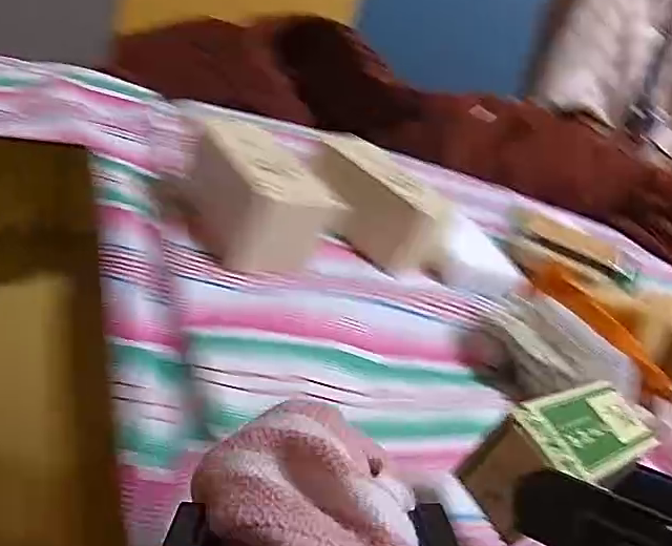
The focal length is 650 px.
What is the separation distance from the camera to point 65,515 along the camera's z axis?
0.193 metres

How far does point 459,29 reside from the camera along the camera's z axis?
112.4 cm

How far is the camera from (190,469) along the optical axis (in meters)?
0.228

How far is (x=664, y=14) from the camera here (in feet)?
4.240

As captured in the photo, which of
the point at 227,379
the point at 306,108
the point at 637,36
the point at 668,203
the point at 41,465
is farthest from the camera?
the point at 637,36

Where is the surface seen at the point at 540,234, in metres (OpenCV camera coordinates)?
(0.158, -0.032, 0.483)

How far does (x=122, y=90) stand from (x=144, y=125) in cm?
6.4

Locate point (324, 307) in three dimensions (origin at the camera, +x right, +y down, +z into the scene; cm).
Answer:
(-0.6, 1.8, 34.7)

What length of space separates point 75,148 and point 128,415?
13.9 centimetres

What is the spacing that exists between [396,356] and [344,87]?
1.747 feet

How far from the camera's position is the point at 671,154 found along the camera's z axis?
1.453m

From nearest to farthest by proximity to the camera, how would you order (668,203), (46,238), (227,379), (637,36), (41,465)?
(41,465) → (227,379) → (46,238) → (668,203) → (637,36)

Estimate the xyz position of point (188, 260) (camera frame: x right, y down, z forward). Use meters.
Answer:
(-0.077, -0.007, 0.332)

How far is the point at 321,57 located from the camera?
793 millimetres

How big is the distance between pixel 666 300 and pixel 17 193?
0.432m

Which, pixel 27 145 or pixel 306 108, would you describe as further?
pixel 306 108

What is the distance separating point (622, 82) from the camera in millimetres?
1337

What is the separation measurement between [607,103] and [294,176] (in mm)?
1253

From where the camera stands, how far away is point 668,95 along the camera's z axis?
4.911ft

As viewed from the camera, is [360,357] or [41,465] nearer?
[41,465]

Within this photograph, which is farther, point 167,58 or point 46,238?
point 167,58

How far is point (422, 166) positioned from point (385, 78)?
23.5 centimetres

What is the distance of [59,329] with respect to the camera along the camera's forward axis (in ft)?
0.867
